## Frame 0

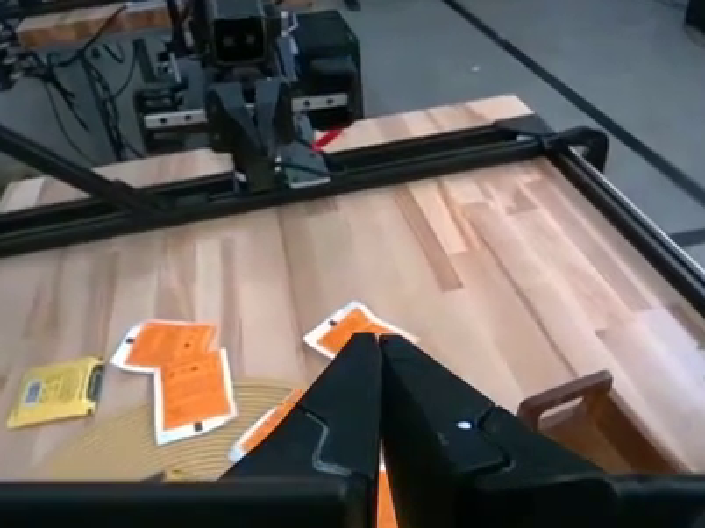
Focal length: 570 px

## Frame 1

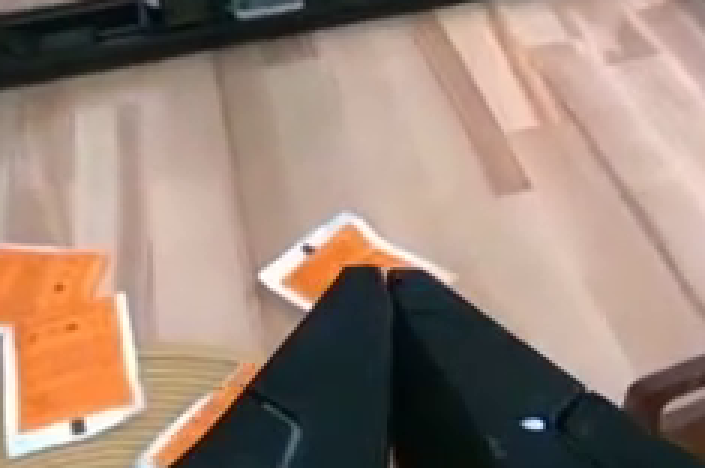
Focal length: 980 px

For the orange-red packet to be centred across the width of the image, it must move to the right.
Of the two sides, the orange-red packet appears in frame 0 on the left.
